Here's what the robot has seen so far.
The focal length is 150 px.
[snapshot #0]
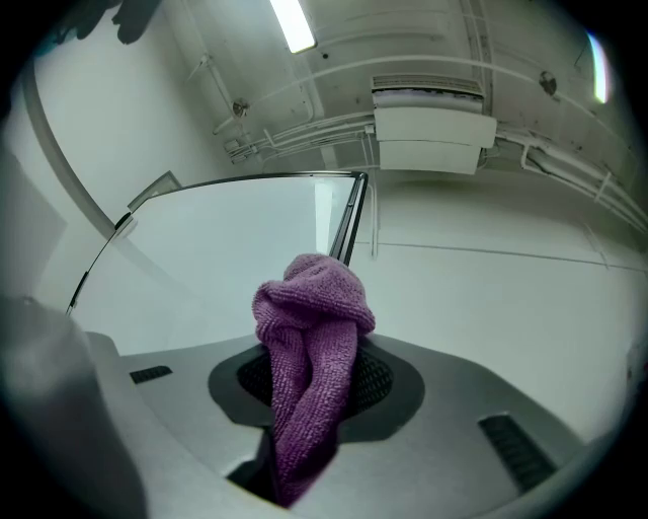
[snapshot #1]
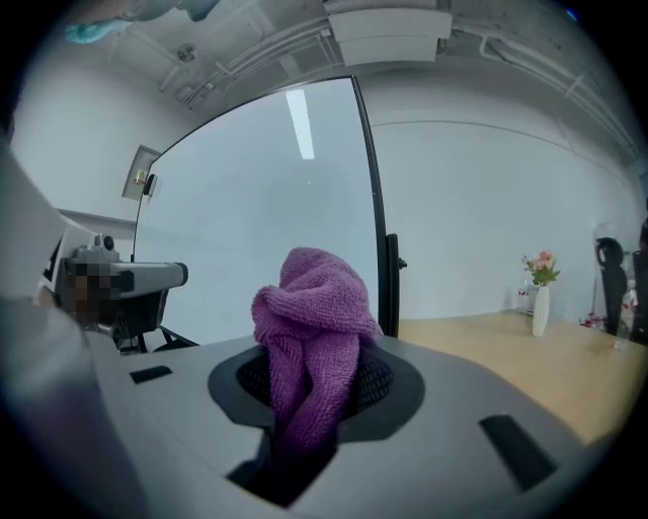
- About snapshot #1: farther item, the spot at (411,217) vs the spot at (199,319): The spot at (411,217)
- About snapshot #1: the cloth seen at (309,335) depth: 64 mm
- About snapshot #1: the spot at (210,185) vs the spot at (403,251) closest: The spot at (210,185)
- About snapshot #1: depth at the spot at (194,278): 399 mm
